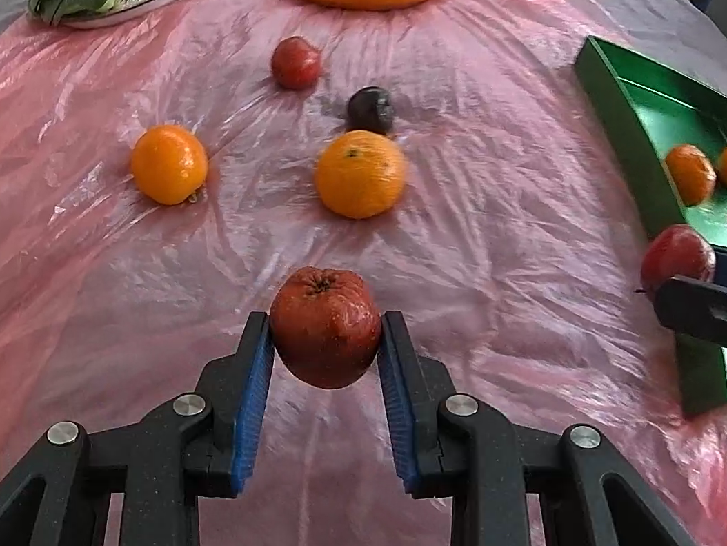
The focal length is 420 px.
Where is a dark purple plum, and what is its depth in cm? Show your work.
Position in the image: (370, 108)
Edges: (346, 109), (393, 111)
Span in the image = sqrt((393 - 346)^2 + (111 - 109)^2) = 47 px
Physical span ≈ 2.7 cm
Depth = focal length * physical span / span in the image = 420 * 2.7 / 47 = 24.1 cm
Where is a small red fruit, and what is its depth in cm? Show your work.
Position in the image: (296, 63)
Edges: (270, 63), (322, 63)
Span in the image = 322 - 270 = 52 px
Physical span ≈ 3.3 cm
Depth = focal length * physical span / span in the image = 420 * 3.3 / 52 = 26.7 cm
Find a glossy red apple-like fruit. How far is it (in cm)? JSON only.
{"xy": [676, 257], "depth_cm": 11.0}
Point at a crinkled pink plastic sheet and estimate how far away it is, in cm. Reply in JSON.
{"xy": [44, 163], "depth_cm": 20.8}
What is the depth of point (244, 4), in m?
0.33
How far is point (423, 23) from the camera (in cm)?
31.6
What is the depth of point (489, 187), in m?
0.22
